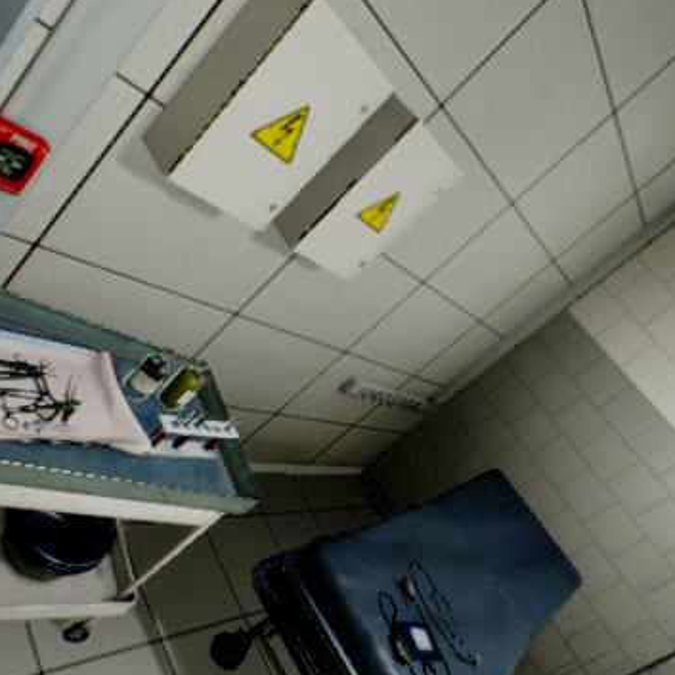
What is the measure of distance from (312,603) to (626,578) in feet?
8.38

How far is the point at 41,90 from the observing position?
4.23 ft

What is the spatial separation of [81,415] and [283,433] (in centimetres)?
194

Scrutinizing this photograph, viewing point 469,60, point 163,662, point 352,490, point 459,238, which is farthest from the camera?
point 352,490

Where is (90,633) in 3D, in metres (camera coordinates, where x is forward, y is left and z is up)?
(1.97, 0.85, -1.02)

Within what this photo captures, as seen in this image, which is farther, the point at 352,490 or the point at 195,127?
the point at 352,490

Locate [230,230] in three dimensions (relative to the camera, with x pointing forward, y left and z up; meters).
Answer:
(1.92, 0.34, 0.32)

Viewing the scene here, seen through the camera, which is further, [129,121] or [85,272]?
[85,272]

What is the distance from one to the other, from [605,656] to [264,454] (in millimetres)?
2323

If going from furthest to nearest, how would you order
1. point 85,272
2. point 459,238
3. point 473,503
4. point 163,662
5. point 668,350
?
point 668,350 → point 473,503 → point 459,238 → point 163,662 → point 85,272

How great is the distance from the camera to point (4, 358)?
137cm

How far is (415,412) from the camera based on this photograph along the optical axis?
4.01 m

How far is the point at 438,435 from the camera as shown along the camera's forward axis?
14.2 feet

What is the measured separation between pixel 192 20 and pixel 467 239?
5.36ft

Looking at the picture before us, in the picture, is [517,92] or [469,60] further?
[517,92]

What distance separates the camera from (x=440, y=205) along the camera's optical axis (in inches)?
95.3

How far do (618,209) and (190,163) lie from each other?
257 centimetres

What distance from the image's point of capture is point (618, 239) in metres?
3.61

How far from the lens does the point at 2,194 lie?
1.41 metres

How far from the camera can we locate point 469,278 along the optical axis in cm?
302

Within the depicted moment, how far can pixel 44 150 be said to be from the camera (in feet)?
4.43

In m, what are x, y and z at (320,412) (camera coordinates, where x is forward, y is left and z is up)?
(3.35, 0.10, -0.42)

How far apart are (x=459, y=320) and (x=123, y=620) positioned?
7.21 feet
